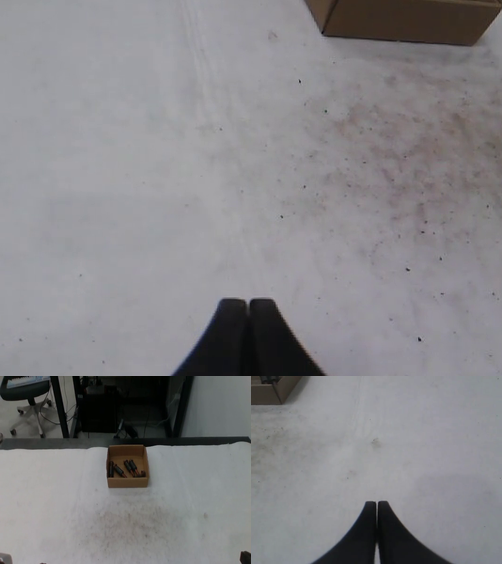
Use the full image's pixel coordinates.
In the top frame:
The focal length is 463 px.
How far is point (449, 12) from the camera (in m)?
0.382
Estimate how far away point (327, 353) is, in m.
0.208
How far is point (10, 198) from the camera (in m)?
0.223
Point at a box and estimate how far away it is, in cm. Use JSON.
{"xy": [406, 20], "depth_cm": 37.9}
